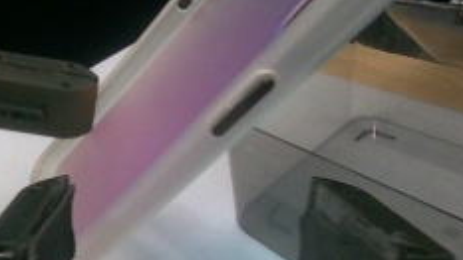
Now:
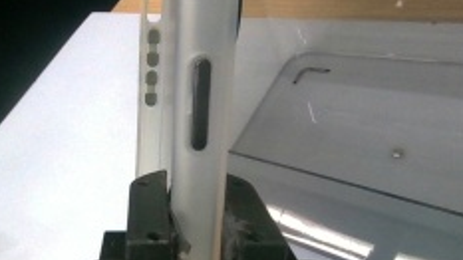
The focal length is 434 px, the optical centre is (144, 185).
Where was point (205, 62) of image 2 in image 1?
moved
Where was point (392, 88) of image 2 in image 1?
[457, 171]
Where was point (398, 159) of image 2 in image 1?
[452, 237]
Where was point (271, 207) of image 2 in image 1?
hidden
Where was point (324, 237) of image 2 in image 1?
out of view
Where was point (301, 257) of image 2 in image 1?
out of view
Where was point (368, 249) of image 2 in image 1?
out of view
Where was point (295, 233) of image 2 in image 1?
out of view
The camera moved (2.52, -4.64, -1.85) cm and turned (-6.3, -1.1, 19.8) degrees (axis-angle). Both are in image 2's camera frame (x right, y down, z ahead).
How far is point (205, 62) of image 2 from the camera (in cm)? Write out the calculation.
Same point in image 1: it moved, so can't triangulate
Depth by eye ≈ 7.4 cm
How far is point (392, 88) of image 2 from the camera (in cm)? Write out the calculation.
Same point in image 1: (457, 171)
Lens distortion: small
With the camera's turn undone = (457, 171) rotated by (6.3, 1.1, -19.8) degrees = (445, 12)
Disparity in y = 12 - 88 = -76 px
Pixels from centre = 12 - 185 = -173 px
Depth = (focal length · move down - pixels from centre · move ahead) / disparity = (434 · (-4.64) - (-173) · (-1.85)) / (-76) = (-2013.76 - 320.05) / (-76) = -2333.81 / (-76) = 30.7 cm
